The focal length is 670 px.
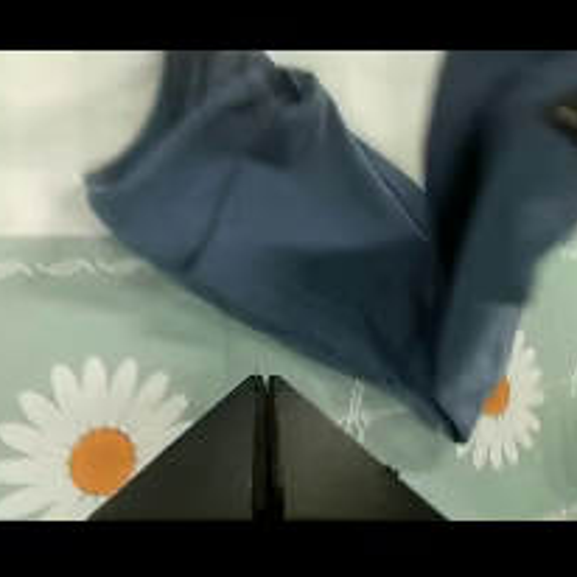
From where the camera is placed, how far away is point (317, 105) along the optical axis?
18.78 inches

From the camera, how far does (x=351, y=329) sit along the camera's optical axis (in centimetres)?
47.1

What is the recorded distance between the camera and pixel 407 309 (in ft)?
1.637

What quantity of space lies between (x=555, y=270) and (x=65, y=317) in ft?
1.382

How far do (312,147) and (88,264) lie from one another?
179 millimetres

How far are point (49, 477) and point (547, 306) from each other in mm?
426

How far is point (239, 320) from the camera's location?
42.9 centimetres

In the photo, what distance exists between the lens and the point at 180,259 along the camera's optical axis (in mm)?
413

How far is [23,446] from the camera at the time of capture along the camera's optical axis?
356mm

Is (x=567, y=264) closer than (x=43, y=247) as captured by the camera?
No

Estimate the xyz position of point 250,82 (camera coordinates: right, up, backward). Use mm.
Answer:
(-25, 138, -451)

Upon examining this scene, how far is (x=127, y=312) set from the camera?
1.289ft

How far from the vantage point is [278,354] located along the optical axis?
1.448 ft

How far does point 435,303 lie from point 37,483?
305 mm

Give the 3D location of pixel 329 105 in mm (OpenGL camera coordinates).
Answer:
(29, 131, -481)

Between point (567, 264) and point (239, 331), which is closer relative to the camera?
point (239, 331)

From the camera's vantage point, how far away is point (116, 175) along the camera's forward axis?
39.7 centimetres

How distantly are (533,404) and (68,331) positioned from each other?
15.11 inches

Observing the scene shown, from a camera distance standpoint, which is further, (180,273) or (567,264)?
(567,264)

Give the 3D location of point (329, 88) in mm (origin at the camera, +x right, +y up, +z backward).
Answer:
(29, 144, -485)

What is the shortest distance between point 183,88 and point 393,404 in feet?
0.856
